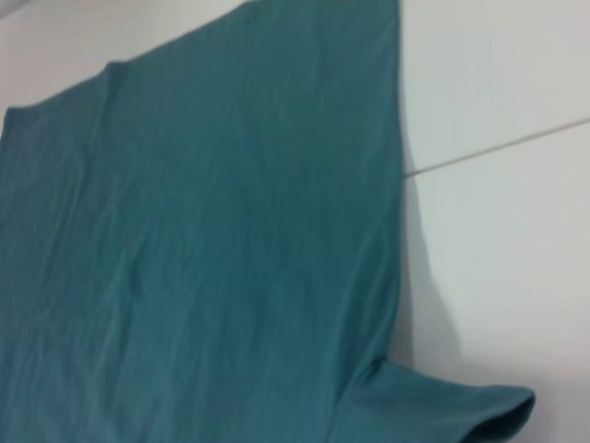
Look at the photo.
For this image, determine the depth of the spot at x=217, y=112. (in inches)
20.8 in

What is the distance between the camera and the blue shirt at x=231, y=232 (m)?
0.438 m

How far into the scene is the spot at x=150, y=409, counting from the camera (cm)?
38.8 cm

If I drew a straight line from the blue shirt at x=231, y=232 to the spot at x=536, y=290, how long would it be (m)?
0.228 m

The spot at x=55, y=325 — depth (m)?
0.483 m

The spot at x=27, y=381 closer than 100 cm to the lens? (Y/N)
Y

